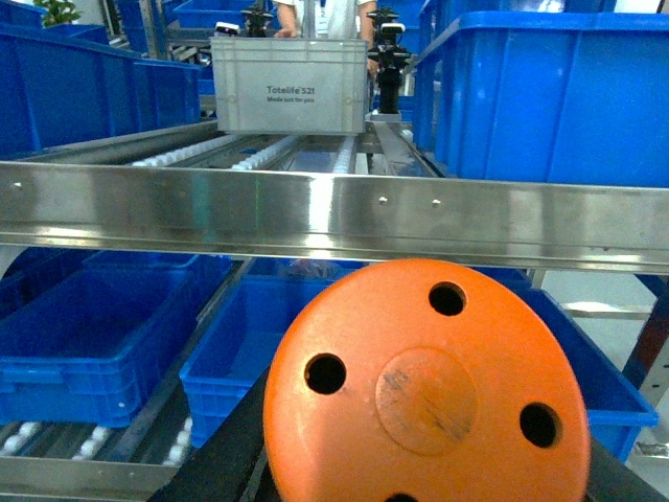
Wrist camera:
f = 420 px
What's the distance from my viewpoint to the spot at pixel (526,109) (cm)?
Somewhere near 42.2 cm.
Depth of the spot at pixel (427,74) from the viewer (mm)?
About 716 mm.
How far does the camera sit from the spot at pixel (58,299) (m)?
Roughly 1.042 m.
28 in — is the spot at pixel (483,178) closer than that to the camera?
Yes
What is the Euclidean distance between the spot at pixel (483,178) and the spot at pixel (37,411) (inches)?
It's about 36.0 in.
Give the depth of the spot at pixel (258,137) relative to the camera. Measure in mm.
Around 1100 mm.
